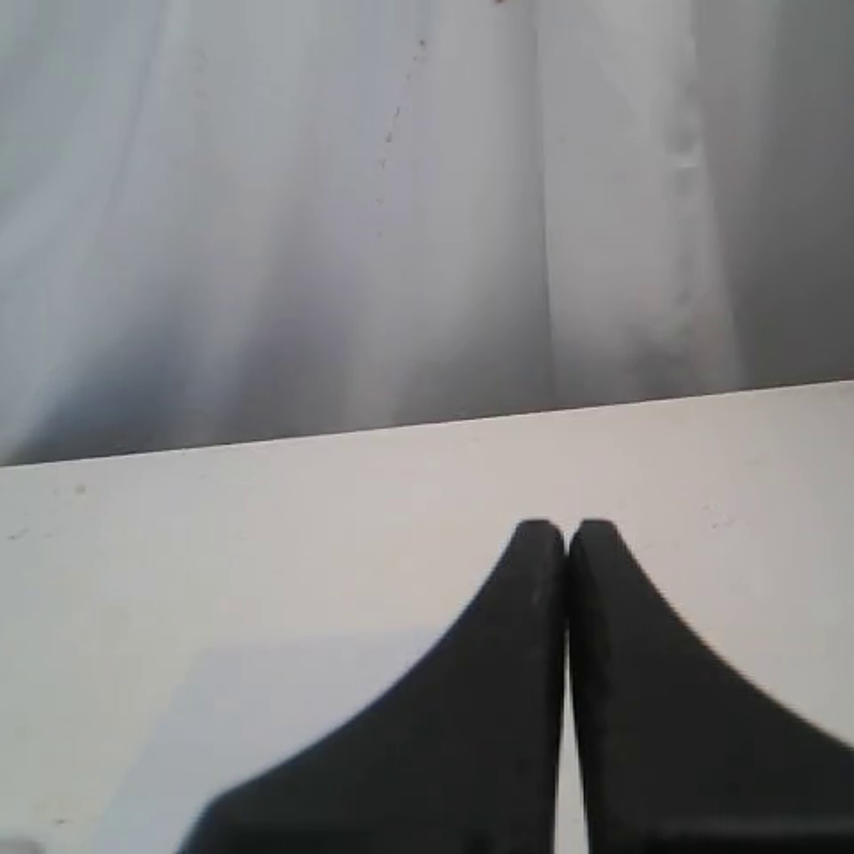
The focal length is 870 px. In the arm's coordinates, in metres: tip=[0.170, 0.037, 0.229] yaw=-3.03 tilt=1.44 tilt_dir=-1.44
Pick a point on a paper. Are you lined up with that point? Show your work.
Paper: pixel (289, 714)
Going straight down, the gripper lands: below the picture
Gap right in the picture ≈ -0.174 m
Gap up in the picture ≈ 0.239 m
Picture right, in the arm's axes = (cos(yaw), sin(yaw)) = (cos(-3.03), sin(-3.03)) = (-0.994, -0.111)
Picture up, in the arm's axes = (-sin(yaw), cos(yaw)) = (0.111, -0.994)
Move = gap right × picture right + gap up × picture up = -0.174 × (-0.994, -0.111) + 0.239 × (0.111, -0.994) = (0.199, -0.218) m
Target = tip + move = (0.170, 0.037) + (0.199, -0.218) = (0.369, -0.181) m
Distance to move = √(0.199² + (-0.218)²) = 0.295 m
Lined up (within 0.02 m)? 0.295 ≥ 0.02, so no
